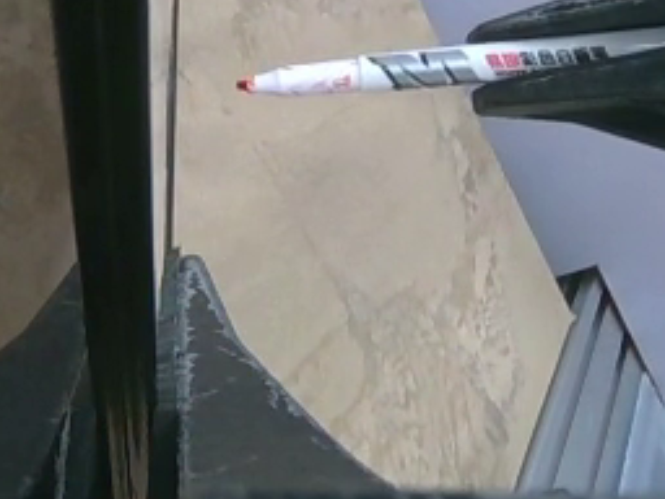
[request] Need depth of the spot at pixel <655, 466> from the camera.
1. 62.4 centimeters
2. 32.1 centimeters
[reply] 1.
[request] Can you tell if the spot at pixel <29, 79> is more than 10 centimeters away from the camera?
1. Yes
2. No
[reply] 1.
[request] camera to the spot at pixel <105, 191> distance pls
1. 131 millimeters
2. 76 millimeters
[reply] 2.
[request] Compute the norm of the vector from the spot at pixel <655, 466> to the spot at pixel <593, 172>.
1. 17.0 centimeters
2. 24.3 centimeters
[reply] 1.
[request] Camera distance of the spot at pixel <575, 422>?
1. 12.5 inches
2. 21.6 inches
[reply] 2.
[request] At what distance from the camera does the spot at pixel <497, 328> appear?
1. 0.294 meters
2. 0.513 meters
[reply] 2.
